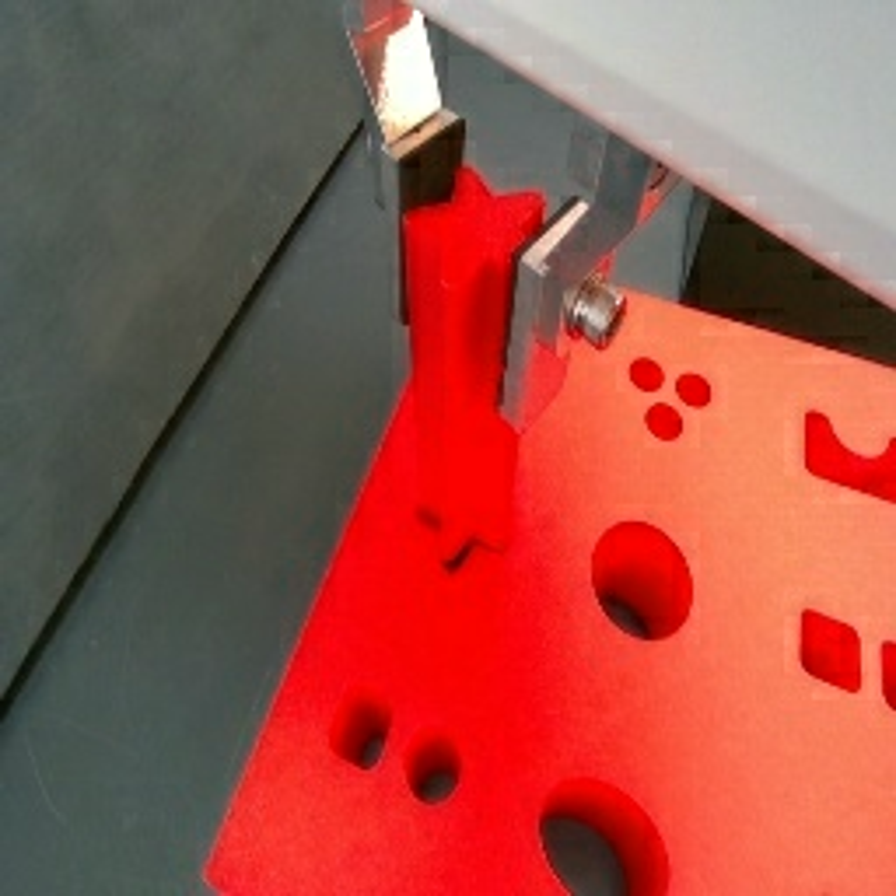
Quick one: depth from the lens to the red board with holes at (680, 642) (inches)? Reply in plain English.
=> The red board with holes at (680, 642) lies at roughly 7.2 inches from the camera.
